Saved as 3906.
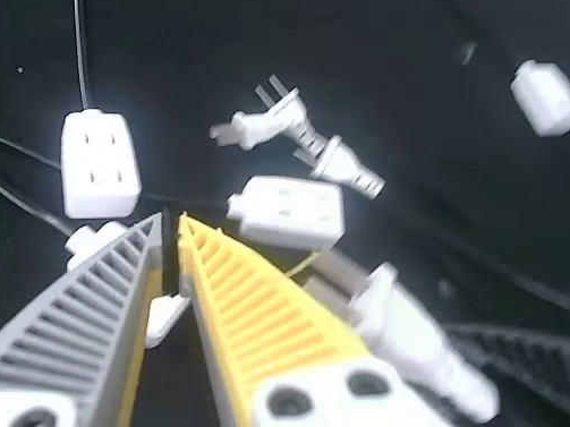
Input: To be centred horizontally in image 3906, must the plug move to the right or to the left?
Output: Right.
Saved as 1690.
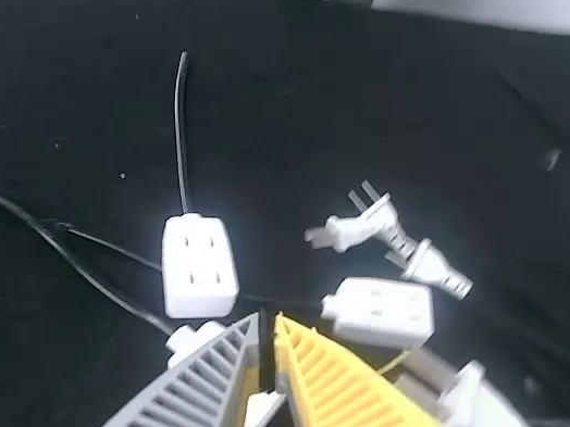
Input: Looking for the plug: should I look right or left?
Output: Left.
